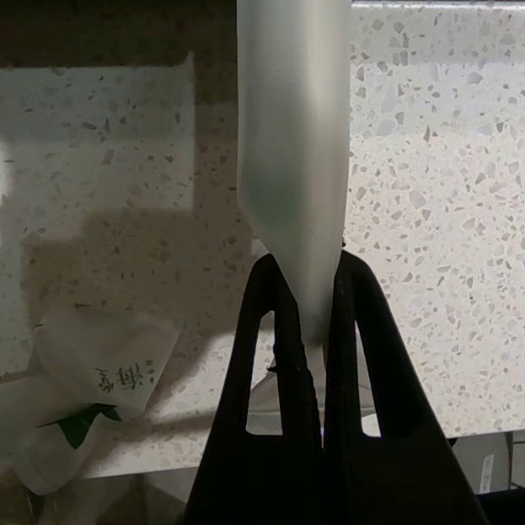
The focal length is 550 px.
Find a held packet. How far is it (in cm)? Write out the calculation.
Pixel: (294, 135)
Edges: (237, 179), (348, 179)
Apparent span = 348 - 237 = 111 px
Actual span ≈ 2.4 cm
Distance = focal length * actual span / apparent span = 550 * 2.4 / 111 = 11.9 cm
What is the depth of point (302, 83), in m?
0.107
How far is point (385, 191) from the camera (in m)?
0.209
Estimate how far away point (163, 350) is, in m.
0.203
